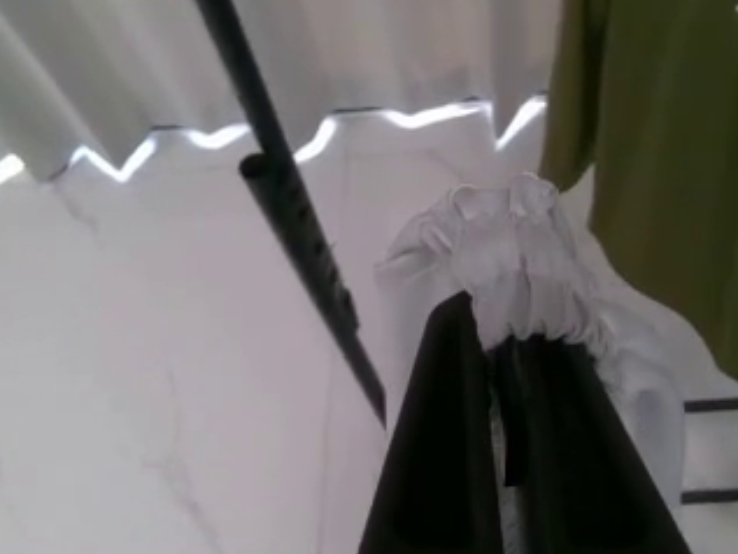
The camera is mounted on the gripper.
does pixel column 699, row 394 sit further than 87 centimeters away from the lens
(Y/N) Y.
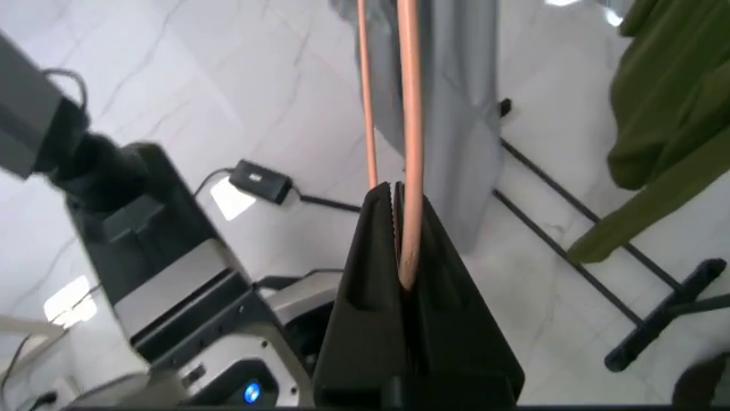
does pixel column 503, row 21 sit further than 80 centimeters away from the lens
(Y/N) Y.
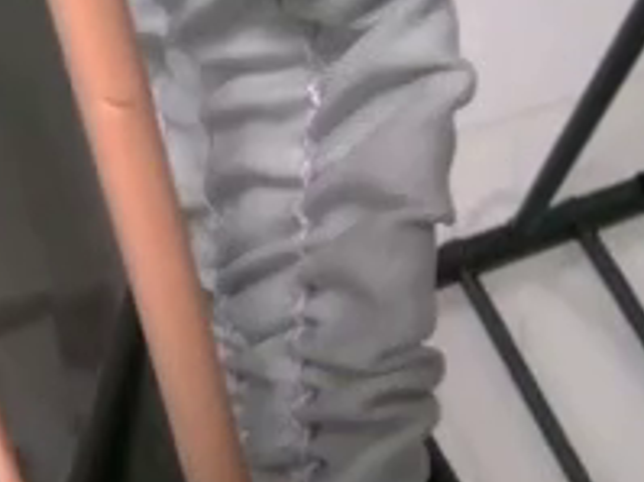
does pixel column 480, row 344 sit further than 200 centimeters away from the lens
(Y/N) N.
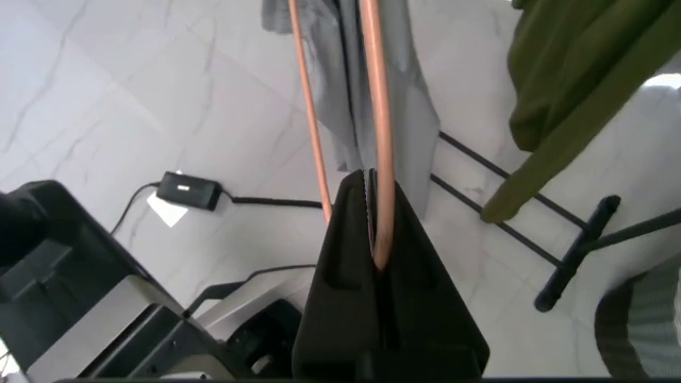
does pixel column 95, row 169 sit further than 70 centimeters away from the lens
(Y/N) Y.
